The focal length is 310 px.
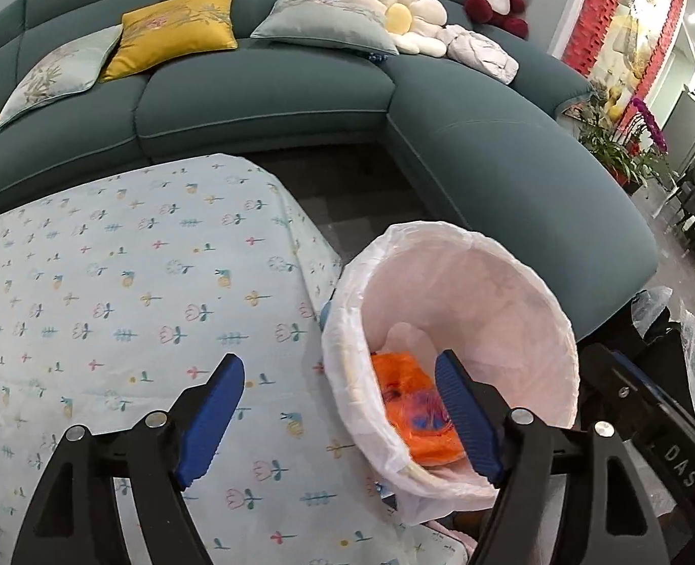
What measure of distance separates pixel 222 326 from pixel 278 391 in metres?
0.070

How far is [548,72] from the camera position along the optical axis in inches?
36.23

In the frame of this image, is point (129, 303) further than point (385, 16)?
No

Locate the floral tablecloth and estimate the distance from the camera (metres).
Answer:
[99,307], 0.217 metres

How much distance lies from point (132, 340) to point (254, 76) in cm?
69.9

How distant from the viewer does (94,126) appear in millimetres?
502

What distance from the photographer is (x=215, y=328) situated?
0.233m

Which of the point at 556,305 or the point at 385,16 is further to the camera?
the point at 385,16

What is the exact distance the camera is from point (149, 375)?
0.199 metres

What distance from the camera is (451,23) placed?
1.022 meters

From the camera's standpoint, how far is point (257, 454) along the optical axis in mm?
187

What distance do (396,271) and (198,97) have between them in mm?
651

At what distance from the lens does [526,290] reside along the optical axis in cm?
30.1

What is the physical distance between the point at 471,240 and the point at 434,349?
17.7 cm

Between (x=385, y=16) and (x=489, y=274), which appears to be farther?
(x=385, y=16)

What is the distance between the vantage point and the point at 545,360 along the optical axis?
279mm

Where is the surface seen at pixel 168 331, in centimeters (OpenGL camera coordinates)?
(-14.5, -4.1, -22.2)

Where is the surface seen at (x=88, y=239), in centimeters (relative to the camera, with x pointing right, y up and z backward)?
(-28.3, 4.4, -25.2)
